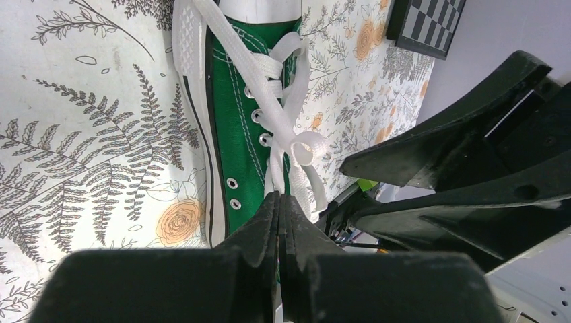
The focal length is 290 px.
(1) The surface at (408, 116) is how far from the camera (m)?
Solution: From the viewpoint of this photo, the surface at (408, 116) is 0.629 m away.
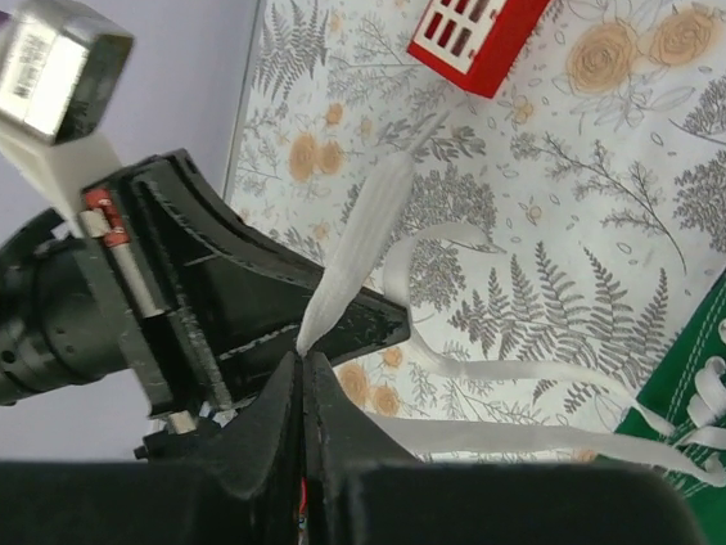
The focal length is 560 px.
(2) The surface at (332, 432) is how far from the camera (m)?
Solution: From the viewpoint of this photo, the surface at (332, 432) is 0.088 m away.
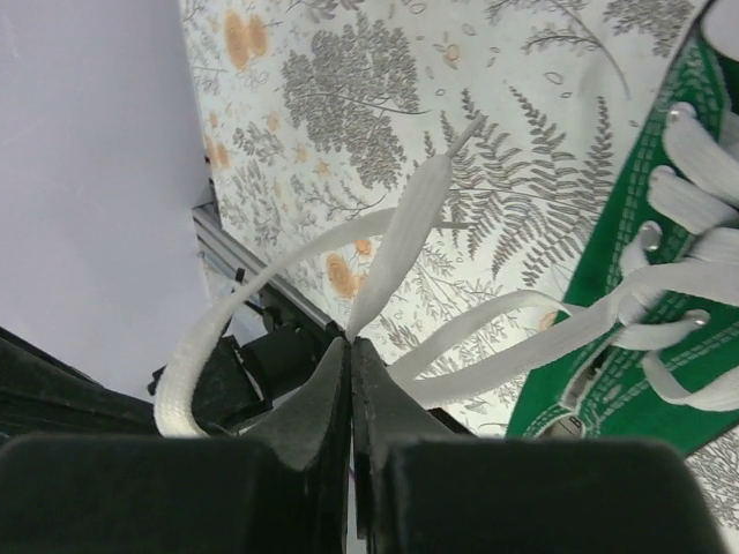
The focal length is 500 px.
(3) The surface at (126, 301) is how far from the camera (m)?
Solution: From the viewpoint of this photo, the surface at (126, 301) is 0.697 m away.
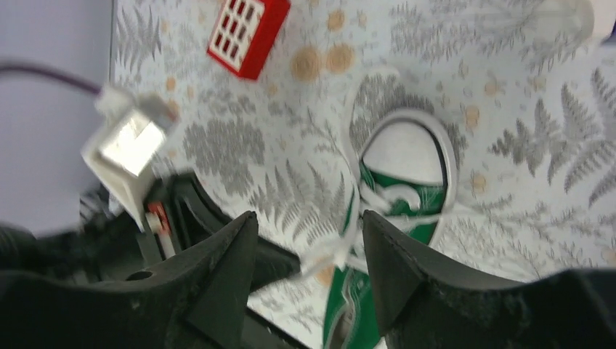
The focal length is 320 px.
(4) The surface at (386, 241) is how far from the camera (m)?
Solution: From the viewpoint of this photo, the surface at (386, 241) is 0.104 m away.
